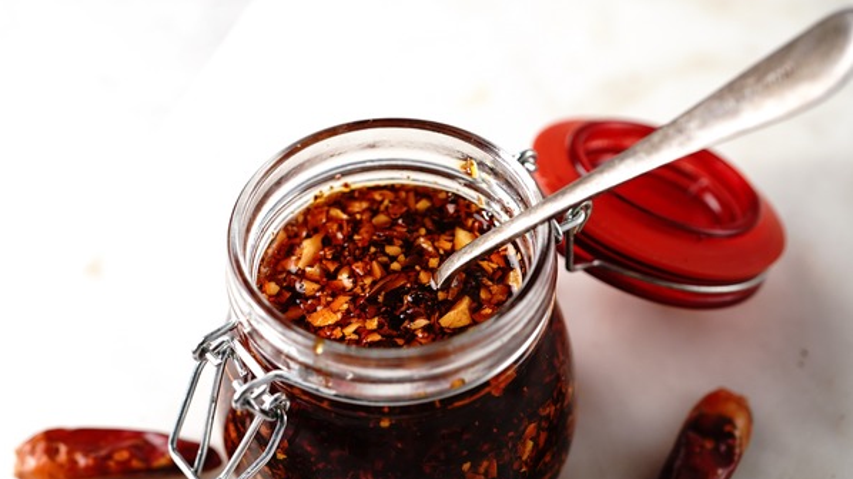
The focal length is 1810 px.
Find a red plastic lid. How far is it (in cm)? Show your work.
Pixel: (663, 218)
Edge pixels: (535, 147), (763, 275)
Span in the image = √((763 − 535)² + (275 − 147)²) = 261 px
Physical span ≈ 6.1 cm
Depth = focal length × physical span / span in the image = 1810 × 6.1 / 261 = 42.3 cm
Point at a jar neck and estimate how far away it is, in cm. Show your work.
Pixel: (373, 168)
Edge pixels: (230, 245), (555, 274)
Span in the image = √((555 − 230)² + (274 − 245)²) = 326 px
Physical span ≈ 6.5 cm
Depth = focal length × physical span / span in the image = 1810 × 6.5 / 326 = 36.1 cm
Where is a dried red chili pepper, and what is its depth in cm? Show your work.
Pixel: (97, 455)
Edge pixels: (14, 459), (214, 449)
Span in the image = √((214 − 14)² + (459 − 449)²) = 200 px
Physical span ≈ 4.6 cm
Depth = focal length × physical span / span in the image = 1810 × 4.6 / 200 = 41.6 cm
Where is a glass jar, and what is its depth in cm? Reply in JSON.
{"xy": [388, 402], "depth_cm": 34.3}
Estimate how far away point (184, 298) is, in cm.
45.2
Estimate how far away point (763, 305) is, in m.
0.446
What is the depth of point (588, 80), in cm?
49.6
